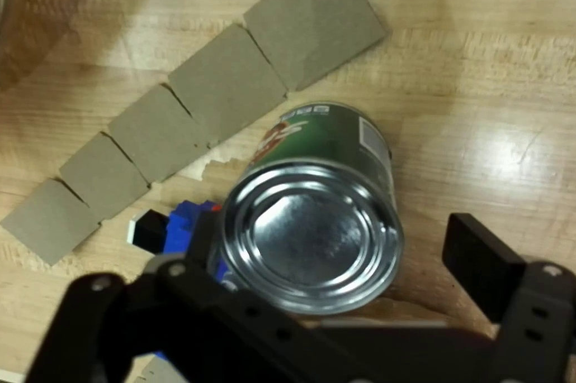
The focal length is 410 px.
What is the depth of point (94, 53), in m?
0.22
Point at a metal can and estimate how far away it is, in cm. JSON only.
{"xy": [311, 234], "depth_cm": 14.6}
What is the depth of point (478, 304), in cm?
13.7
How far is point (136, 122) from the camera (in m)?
0.23
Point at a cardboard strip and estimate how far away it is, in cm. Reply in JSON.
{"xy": [50, 221], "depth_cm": 27.8}
